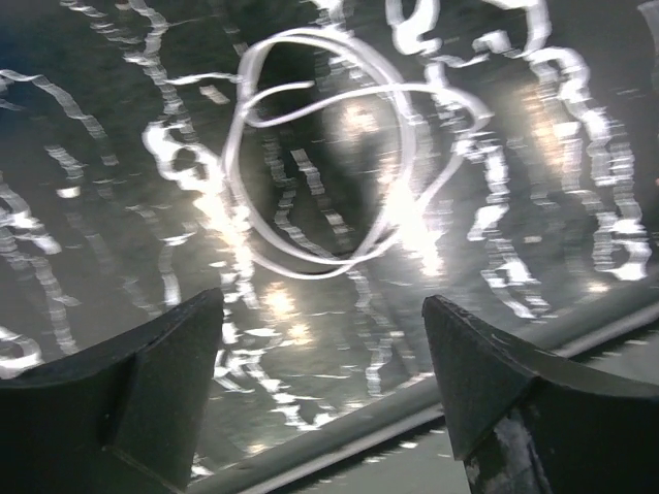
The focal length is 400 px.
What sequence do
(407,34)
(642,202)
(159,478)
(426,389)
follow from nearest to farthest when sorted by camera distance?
1. (159,478)
2. (407,34)
3. (642,202)
4. (426,389)

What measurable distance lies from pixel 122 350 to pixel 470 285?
0.190m

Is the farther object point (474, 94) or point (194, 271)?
point (194, 271)

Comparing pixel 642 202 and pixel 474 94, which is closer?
pixel 474 94

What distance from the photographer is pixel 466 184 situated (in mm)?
210

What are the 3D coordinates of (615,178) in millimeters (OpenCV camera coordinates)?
(152, -36, 212)

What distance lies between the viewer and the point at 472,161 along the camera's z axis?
207 mm

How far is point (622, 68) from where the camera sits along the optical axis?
0.637 feet

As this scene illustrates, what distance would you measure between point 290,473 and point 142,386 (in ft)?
0.770

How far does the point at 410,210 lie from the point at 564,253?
3.67 inches

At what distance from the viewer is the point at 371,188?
21.0 centimetres

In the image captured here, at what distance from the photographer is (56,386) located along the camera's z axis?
0.060 metres

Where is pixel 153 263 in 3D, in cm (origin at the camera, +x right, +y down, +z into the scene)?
(-9.6, 0.9, 21.9)

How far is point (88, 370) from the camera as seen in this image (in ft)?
0.245

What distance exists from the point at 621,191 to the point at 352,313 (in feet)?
0.527

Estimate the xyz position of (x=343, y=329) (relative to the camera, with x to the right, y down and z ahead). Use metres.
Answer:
(0.008, 0.049, 0.237)

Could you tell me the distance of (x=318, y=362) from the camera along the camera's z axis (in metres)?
0.243

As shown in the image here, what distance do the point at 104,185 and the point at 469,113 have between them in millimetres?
187

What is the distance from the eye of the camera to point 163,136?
198mm

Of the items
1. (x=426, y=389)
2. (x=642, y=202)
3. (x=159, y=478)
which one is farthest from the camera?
(x=426, y=389)

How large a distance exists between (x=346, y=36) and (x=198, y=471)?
28.1 cm

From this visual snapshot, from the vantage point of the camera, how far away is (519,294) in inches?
9.17

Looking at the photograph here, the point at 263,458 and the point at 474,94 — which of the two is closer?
the point at 474,94
